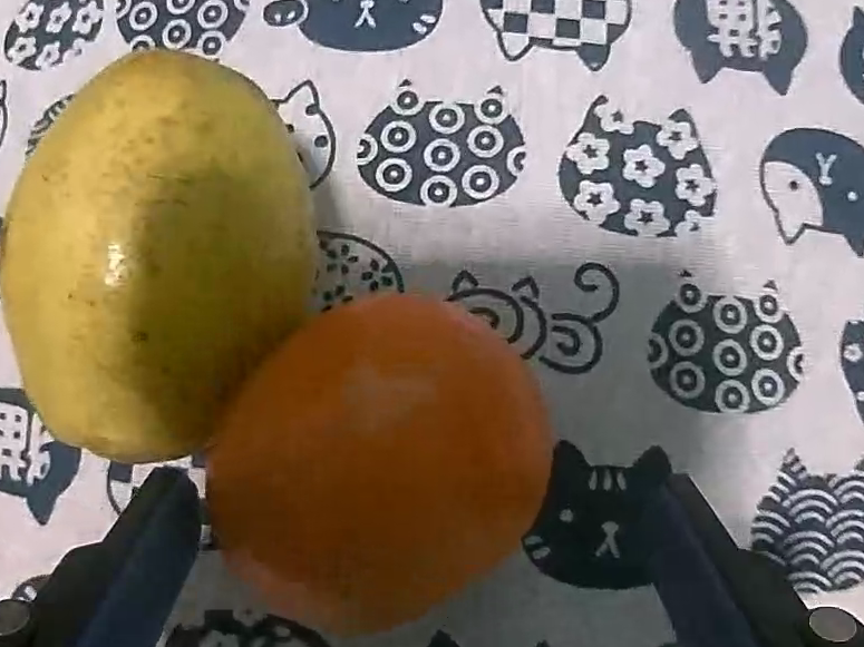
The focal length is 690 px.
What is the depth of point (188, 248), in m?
0.109
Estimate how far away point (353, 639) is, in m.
0.140
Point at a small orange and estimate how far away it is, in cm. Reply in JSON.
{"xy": [376, 467], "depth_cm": 9.9}
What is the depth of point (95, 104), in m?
0.109
